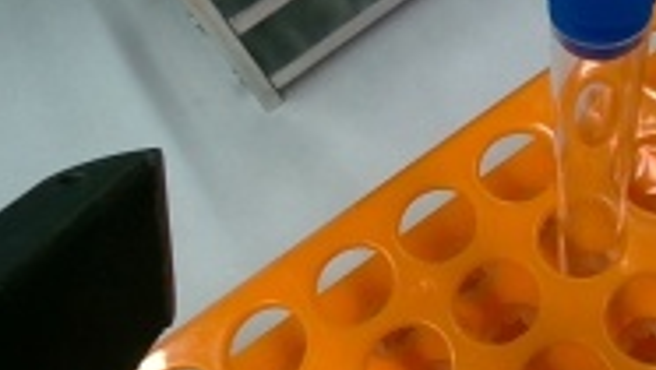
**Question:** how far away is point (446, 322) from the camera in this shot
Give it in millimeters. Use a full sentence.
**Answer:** The depth of point (446, 322) is 158 mm.

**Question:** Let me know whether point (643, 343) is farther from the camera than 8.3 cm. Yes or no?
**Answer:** Yes.

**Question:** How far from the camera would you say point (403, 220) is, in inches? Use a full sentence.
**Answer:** The z-distance from the camera to point (403, 220) is 6.8 in.

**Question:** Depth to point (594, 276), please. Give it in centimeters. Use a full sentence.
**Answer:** Point (594, 276) lies at roughly 15.3 cm from the camera.

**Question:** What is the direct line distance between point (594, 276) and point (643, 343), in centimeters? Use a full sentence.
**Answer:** The vector from point (594, 276) to point (643, 343) has a length of 1.6 cm.

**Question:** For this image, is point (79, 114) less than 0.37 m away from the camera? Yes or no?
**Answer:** Yes.

